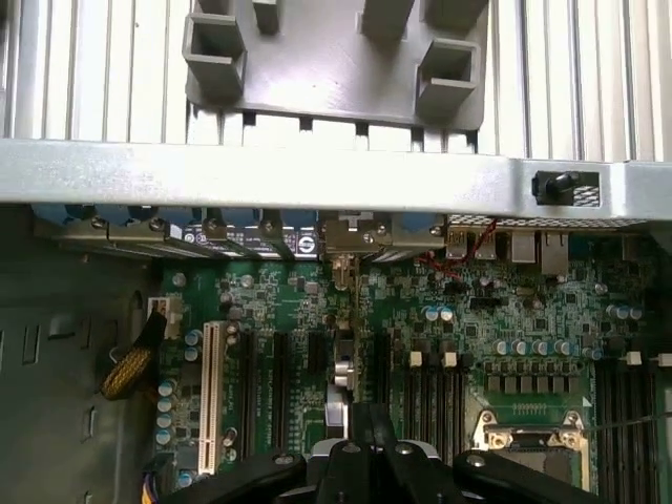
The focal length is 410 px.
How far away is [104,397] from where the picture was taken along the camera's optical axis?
0.189m

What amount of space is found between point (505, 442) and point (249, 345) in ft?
0.551

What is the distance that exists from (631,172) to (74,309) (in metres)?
0.209

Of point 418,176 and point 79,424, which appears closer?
point 418,176

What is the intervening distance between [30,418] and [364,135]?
242mm

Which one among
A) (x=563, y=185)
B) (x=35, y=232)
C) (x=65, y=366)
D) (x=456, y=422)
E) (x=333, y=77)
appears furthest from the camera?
(x=333, y=77)

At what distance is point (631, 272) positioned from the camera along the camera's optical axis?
27.1cm

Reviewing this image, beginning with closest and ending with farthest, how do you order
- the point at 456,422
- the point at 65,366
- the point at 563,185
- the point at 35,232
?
the point at 563,185, the point at 35,232, the point at 65,366, the point at 456,422

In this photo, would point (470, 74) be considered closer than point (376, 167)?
No

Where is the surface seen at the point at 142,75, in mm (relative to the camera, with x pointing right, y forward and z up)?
(-135, 285, 127)

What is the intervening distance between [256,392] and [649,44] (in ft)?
1.252

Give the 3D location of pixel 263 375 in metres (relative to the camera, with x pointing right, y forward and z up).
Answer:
(-0.044, 0.253, -0.073)

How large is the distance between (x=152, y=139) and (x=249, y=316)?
0.456 ft

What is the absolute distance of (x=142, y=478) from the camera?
238 mm

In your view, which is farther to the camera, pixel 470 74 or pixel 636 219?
pixel 470 74

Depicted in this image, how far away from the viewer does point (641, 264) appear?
27.2cm

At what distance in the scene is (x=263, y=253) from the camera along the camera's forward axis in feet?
0.734

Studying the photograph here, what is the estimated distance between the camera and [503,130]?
298 mm

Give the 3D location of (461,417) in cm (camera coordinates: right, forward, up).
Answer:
(7.8, 25.4, -9.9)

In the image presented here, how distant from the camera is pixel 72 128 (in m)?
0.277

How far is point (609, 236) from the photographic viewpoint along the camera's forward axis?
0.259 m

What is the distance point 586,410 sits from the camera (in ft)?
0.857

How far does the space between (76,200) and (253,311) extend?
0.521ft
